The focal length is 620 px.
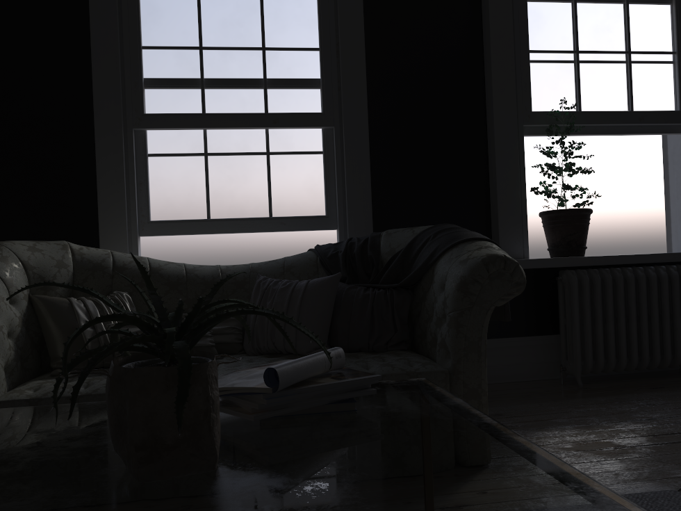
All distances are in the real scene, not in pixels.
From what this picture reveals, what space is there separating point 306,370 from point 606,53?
4.30 metres

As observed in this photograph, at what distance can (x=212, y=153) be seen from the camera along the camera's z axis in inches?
169

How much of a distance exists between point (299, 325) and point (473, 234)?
2327 millimetres

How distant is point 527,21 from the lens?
4589mm

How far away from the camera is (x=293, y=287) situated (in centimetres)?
340

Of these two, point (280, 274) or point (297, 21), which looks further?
point (297, 21)

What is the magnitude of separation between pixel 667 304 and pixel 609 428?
5.20 feet

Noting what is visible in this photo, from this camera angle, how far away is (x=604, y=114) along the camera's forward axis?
15.3 feet

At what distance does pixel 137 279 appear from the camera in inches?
140

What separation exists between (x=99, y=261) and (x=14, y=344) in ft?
2.41

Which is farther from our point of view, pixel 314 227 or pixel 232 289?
pixel 314 227

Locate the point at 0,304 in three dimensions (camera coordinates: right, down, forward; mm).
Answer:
(-1584, 227, 2867)

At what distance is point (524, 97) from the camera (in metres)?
4.57

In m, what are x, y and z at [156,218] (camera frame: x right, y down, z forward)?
(-1.26, -0.25, 4.23)

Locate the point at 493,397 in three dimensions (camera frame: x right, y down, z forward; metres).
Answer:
(1.02, 0.95, 4.09)

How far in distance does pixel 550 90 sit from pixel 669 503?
10.6 feet

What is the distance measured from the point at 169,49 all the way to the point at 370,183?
64.7 inches

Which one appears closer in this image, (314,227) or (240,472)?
(240,472)

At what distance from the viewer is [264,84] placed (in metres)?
4.30

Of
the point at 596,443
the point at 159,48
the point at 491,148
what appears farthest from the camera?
the point at 491,148

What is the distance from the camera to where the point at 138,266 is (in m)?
1.07

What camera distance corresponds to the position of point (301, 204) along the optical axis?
4.38m

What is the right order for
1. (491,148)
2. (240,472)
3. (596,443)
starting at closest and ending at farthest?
(240,472) < (596,443) < (491,148)
